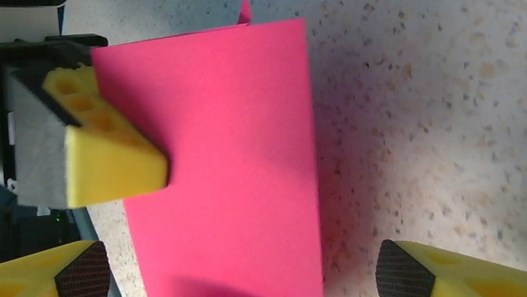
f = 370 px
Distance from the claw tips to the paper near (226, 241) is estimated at 1.9 in.
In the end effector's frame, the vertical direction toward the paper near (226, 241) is down.
